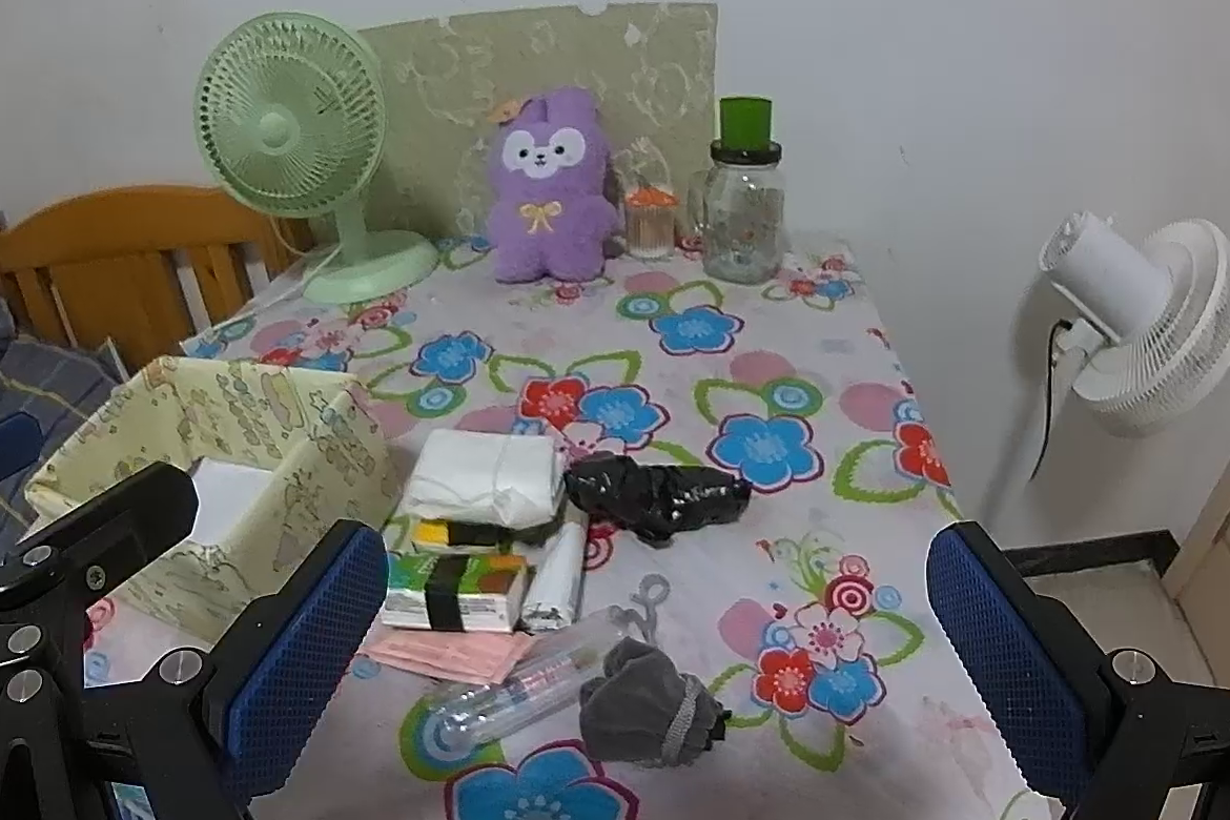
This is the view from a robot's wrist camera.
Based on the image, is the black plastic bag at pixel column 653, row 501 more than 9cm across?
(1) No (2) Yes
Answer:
(1) No
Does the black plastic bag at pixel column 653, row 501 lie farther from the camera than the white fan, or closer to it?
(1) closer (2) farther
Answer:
(1) closer
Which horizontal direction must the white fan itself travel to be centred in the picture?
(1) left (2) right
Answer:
(1) left
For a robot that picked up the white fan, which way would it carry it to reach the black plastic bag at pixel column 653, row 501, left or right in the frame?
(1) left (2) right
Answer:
(1) left
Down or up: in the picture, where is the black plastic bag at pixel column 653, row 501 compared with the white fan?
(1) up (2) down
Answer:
(2) down
